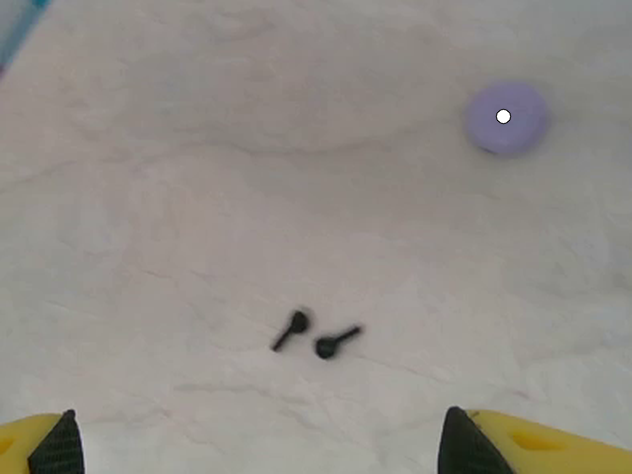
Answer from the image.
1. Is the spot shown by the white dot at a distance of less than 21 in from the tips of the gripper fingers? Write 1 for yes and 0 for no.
1
